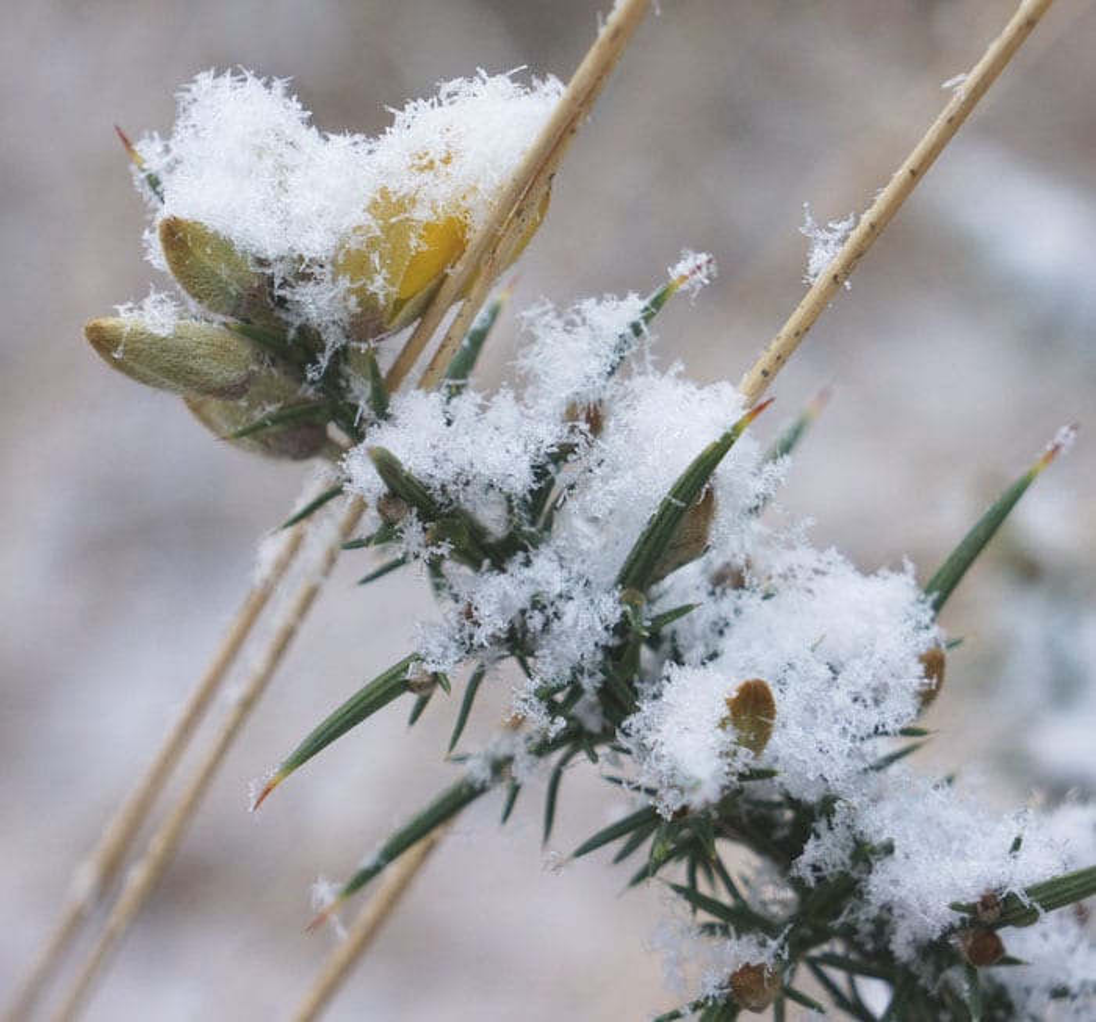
Q: does the camera sit more than 0.2 meters from the flower bud near (406, 257)
A: no
Q: The flower bud near (406, 257) to the green needle-like leaf near (678, 507), how far?
A: 0.023 meters
Q: Less than 0.2 meters between the lens and the green needle-like leaf near (678, 507)?
A: yes
Q: At what distance from the camera does the green flower bud near (179, 356) appear?
A: 0.103 meters
Q: Tell me how far into the scene pixel (509, 654) sits, measured from the camera.
A: 0.105 meters
Q: At what distance from the camera does pixel (605, 586) appear?
A: 0.105 meters
Q: Where along the depth axis is pixel (429, 465), counting from the camera?
A: 0.100 meters
